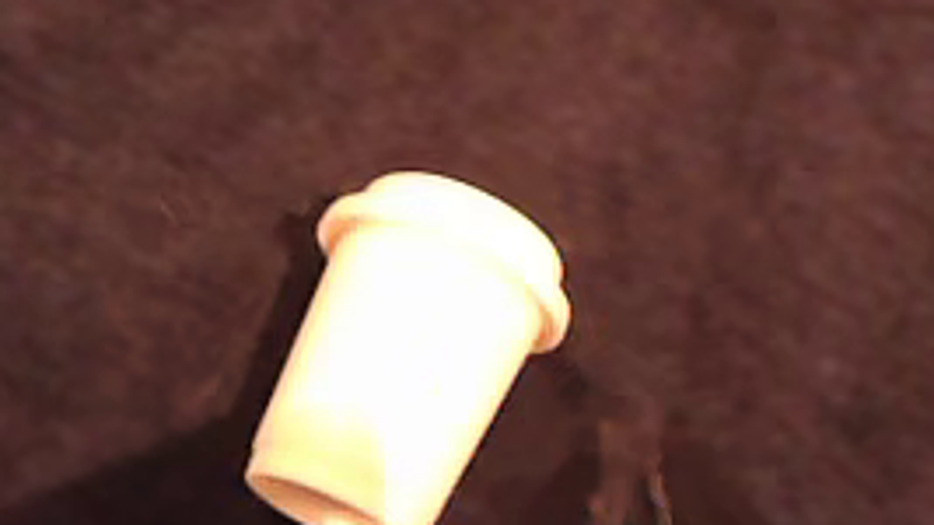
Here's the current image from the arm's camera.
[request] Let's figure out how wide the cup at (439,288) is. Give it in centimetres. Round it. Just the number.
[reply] 3
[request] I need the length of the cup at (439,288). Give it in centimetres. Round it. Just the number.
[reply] 5
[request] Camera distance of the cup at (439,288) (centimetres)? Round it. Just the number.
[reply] 21
